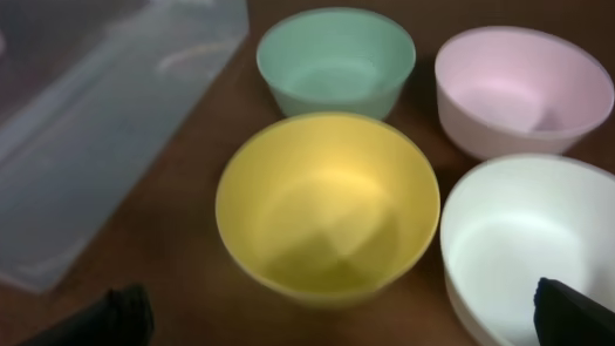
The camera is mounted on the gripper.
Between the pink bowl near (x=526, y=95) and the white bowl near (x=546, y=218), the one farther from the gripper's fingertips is the pink bowl.
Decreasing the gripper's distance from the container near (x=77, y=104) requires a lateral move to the left.
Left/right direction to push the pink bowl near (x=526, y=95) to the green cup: left.
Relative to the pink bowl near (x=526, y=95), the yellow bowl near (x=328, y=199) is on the left in the image.
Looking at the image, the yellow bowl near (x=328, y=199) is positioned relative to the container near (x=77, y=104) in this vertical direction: down.
